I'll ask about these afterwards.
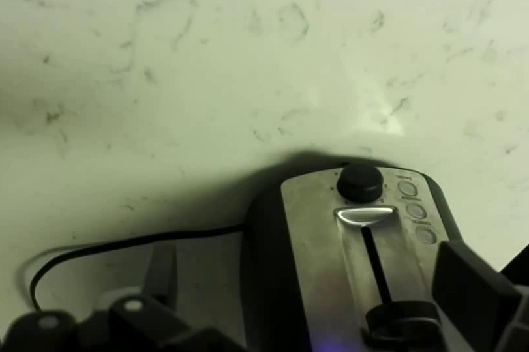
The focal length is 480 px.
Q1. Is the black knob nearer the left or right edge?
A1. Right.

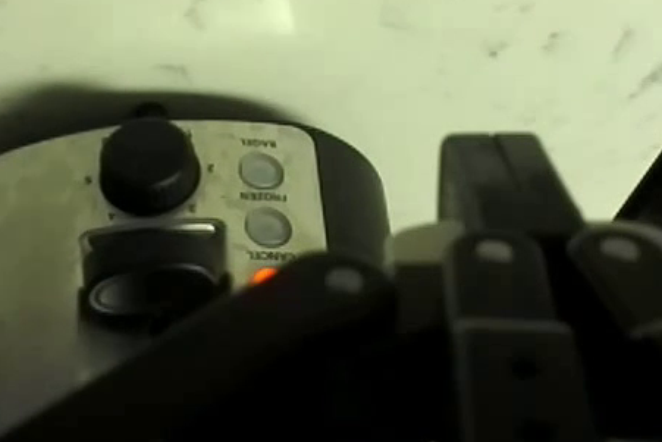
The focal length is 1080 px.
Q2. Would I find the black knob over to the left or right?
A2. Left.

